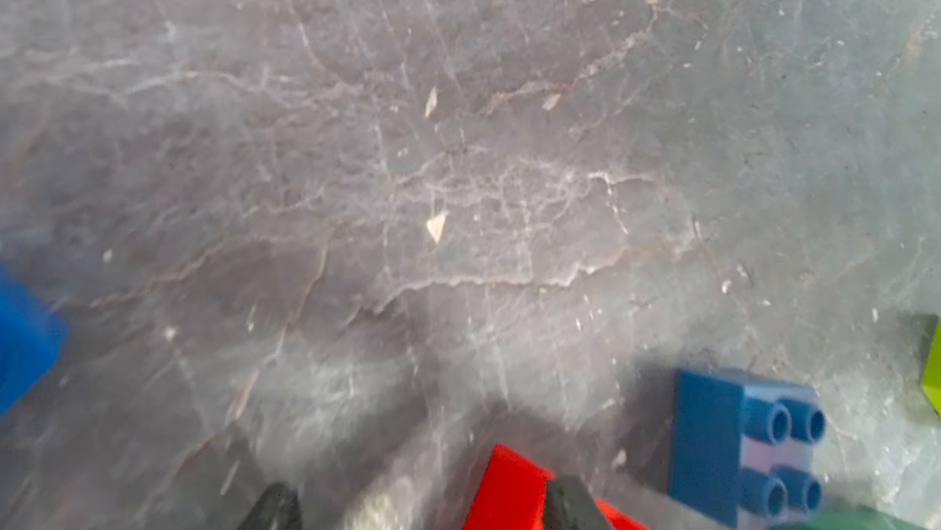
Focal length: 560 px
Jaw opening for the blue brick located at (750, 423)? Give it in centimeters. 3.5cm
